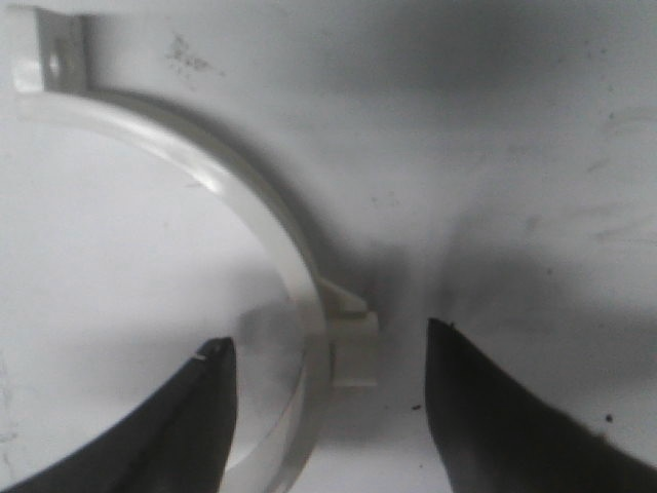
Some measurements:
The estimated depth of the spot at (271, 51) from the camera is 0.115 meters.
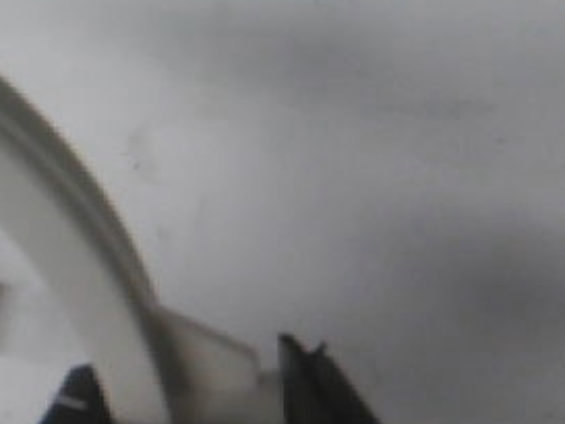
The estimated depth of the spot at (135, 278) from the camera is 0.102 meters.
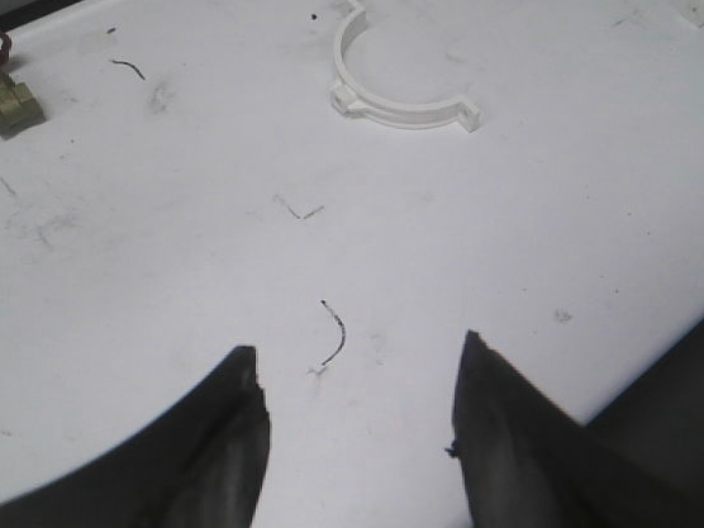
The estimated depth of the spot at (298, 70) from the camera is 0.480 meters.
